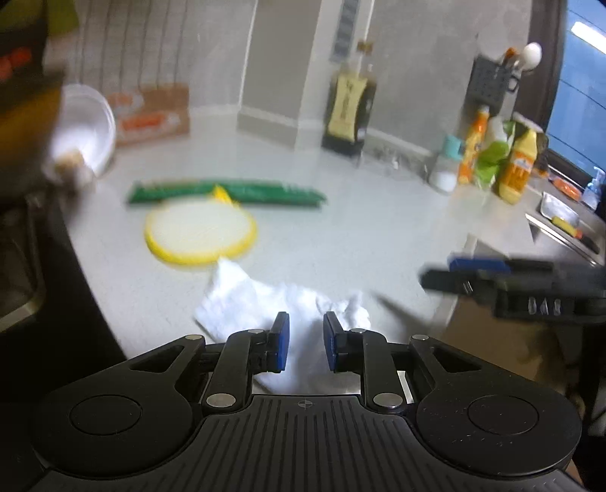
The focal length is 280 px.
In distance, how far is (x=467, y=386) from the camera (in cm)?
5.9

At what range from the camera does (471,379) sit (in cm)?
6.2

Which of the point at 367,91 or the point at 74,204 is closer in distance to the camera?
the point at 74,204

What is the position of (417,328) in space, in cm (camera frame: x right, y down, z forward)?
(9.1, 6.4, 21.1)

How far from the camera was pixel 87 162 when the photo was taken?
0.34m

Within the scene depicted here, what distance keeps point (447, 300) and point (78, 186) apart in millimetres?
452

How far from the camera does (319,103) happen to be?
0.55 metres

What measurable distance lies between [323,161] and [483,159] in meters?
0.46

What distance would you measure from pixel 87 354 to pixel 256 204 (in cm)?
24.8

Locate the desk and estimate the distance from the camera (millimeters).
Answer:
(341,235), 309 millimeters

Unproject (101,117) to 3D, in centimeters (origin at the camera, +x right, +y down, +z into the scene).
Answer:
(-31.4, -20.4, 31.8)

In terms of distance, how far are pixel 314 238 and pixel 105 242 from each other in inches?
8.30

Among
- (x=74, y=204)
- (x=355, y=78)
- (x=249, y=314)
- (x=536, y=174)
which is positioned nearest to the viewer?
(x=249, y=314)

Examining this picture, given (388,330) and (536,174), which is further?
(536,174)

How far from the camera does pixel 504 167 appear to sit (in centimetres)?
61.4

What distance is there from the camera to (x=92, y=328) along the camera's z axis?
145 millimetres

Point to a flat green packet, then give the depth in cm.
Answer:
(271, 194), 32.4 cm

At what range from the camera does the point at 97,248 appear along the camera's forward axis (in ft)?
0.69

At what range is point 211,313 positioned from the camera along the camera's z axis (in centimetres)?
16.6
